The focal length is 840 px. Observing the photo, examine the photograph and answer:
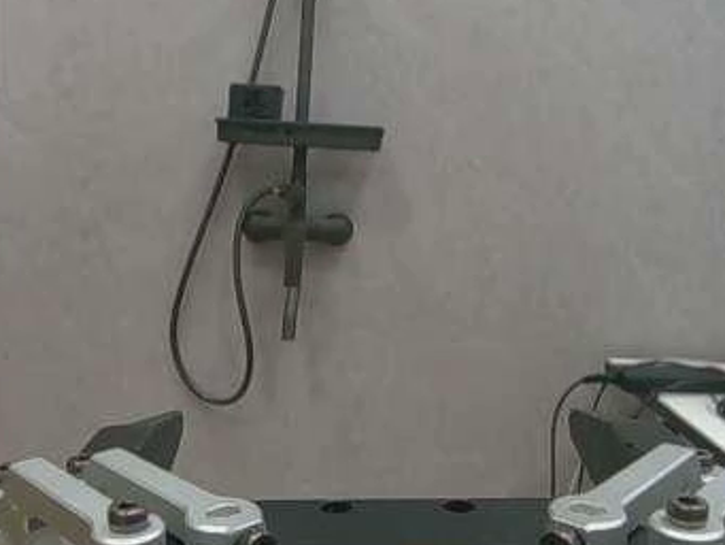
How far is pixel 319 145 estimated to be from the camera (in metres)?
1.418

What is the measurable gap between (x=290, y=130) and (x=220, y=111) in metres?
0.186

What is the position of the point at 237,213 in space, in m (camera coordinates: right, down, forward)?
(-0.231, -0.108, 1.536)

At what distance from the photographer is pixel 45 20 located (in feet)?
4.862

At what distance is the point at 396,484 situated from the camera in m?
1.627

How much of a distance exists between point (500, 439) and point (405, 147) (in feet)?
1.902

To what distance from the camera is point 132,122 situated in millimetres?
1512

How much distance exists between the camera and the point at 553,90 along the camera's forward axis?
152.8cm

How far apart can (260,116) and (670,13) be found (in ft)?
2.512

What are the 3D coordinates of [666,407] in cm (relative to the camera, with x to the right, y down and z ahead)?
(45.1, 20.0, 127.2)

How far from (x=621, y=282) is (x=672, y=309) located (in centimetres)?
11.1

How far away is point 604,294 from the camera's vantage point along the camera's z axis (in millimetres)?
1584

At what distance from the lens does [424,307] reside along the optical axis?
157.7 cm

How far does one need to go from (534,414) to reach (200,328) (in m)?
0.648

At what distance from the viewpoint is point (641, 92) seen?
5.029ft

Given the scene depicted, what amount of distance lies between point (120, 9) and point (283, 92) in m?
0.331

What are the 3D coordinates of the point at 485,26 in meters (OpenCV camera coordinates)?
(0.222, -0.444, 1.508)

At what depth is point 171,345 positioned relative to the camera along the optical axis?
1.571 metres
